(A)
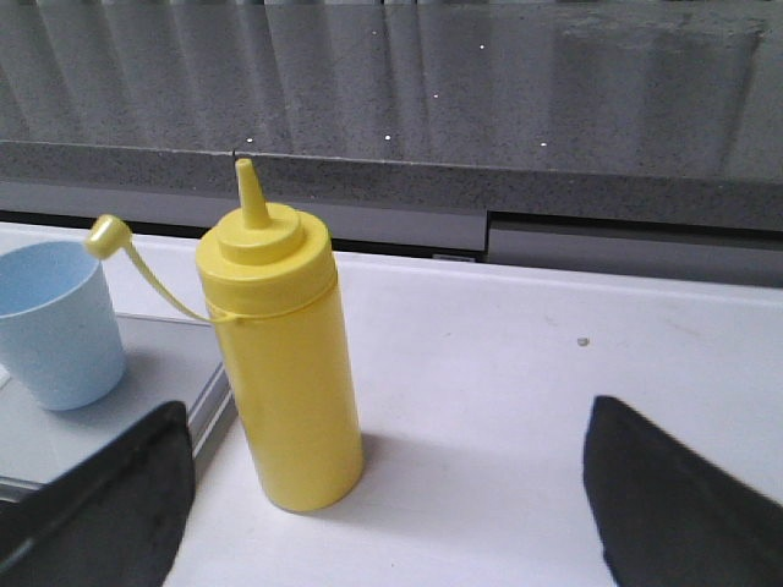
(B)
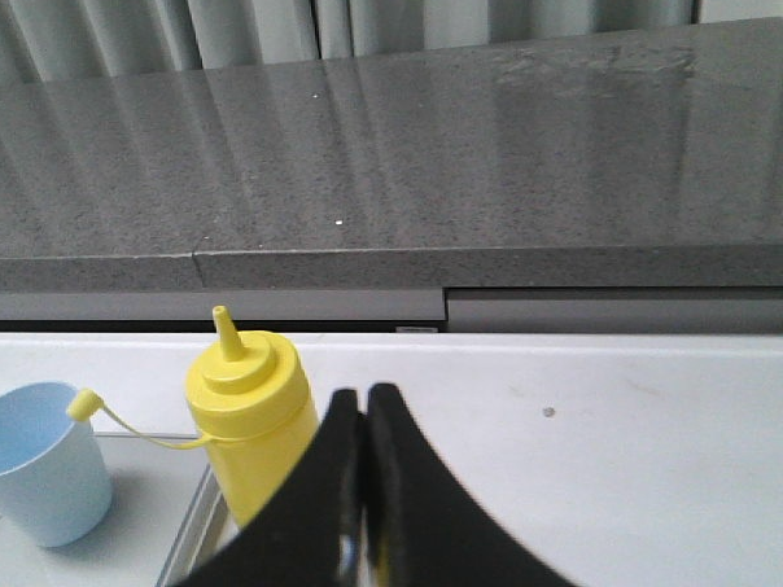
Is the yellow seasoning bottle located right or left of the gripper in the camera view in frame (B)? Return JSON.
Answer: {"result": "left"}
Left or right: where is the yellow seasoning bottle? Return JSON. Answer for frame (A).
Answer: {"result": "left"}
